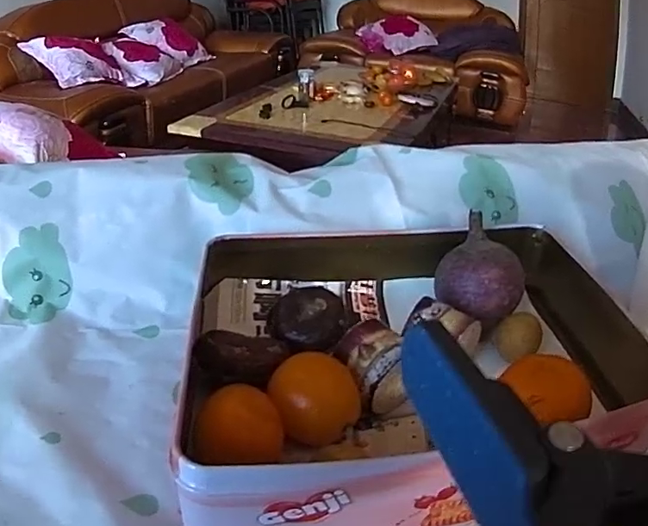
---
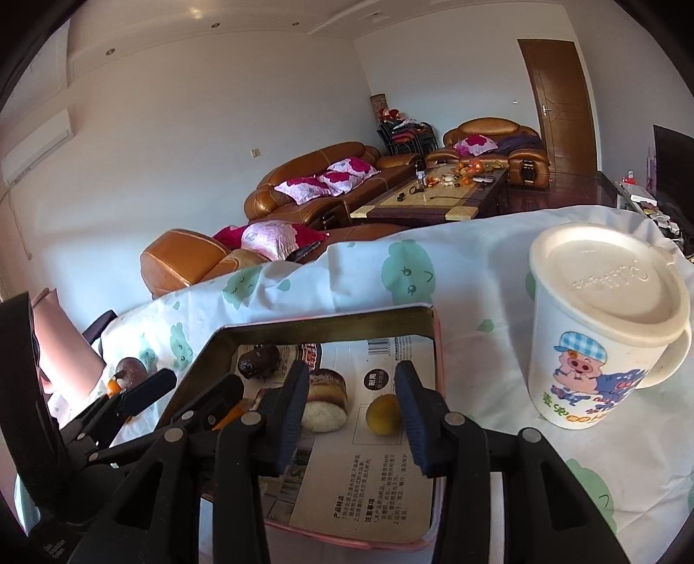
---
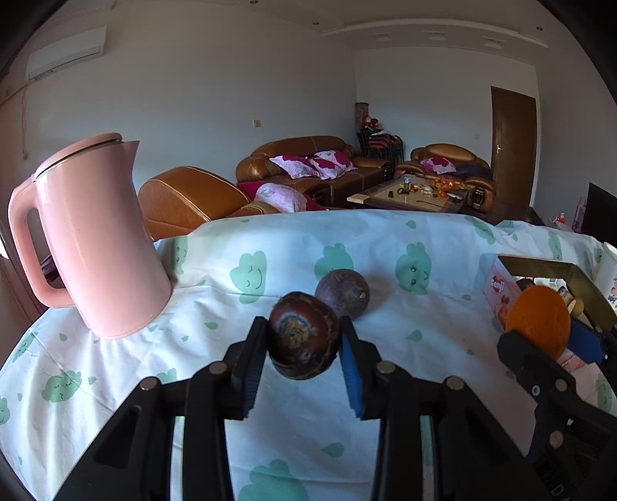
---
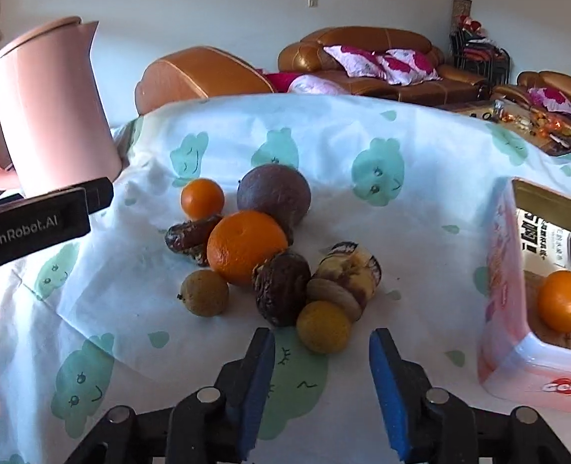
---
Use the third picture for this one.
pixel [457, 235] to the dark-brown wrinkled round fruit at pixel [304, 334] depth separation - 14.1 centimetres
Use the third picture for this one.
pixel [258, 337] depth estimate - 9.6 centimetres
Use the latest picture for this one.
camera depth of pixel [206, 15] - 184.0 centimetres
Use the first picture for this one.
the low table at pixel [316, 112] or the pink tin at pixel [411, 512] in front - The pink tin
